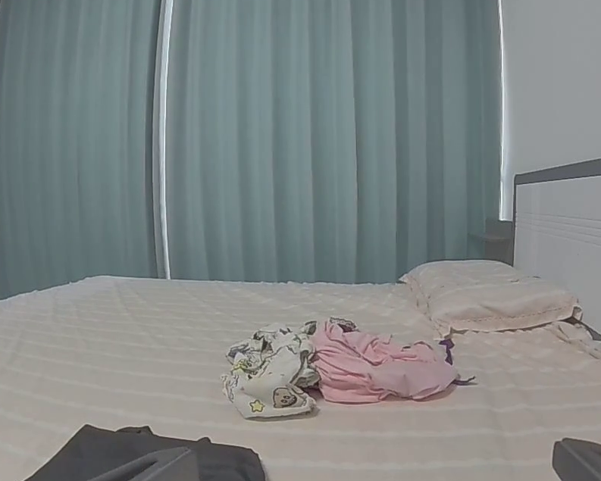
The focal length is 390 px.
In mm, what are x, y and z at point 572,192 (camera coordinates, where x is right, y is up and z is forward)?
(762, 143, 942)

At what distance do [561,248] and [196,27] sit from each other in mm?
2074

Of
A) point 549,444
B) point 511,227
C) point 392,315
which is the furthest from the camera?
point 511,227

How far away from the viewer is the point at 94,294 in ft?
5.05

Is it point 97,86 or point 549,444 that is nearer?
point 549,444

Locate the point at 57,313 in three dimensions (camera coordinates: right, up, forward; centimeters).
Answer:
(-84.0, -23.8, 124.7)

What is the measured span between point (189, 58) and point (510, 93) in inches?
65.45

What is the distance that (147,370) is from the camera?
31.78 inches

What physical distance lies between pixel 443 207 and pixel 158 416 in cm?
163.8

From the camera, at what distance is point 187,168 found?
2106 mm

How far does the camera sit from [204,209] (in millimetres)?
2111

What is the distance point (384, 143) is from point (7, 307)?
1.76m

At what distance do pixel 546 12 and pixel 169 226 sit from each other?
202.9 centimetres

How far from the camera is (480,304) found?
0.94 m

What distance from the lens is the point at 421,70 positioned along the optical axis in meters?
1.80

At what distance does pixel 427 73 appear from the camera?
1.80 metres

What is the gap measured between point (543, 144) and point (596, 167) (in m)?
0.45

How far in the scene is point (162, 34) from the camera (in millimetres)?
2052

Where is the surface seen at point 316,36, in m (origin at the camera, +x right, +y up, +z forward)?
(0.058, 1.039, 1.889)

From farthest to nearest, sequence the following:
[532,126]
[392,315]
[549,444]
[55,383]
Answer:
1. [532,126]
2. [392,315]
3. [55,383]
4. [549,444]

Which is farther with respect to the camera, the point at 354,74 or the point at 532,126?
the point at 354,74

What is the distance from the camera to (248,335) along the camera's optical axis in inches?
40.48

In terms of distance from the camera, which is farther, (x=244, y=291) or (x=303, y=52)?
(x=303, y=52)
